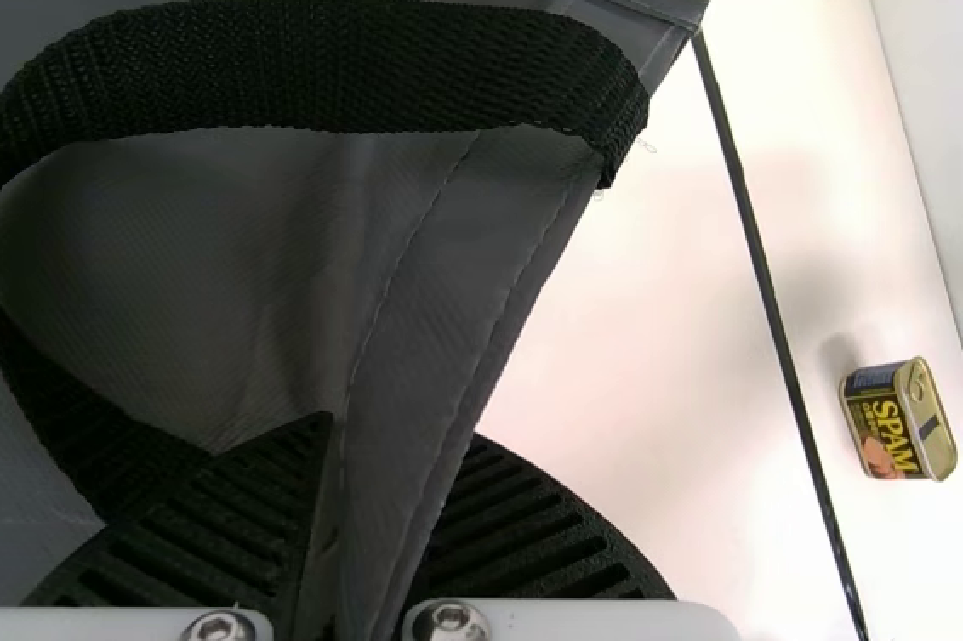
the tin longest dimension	3.7 inches
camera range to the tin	20.7 inches
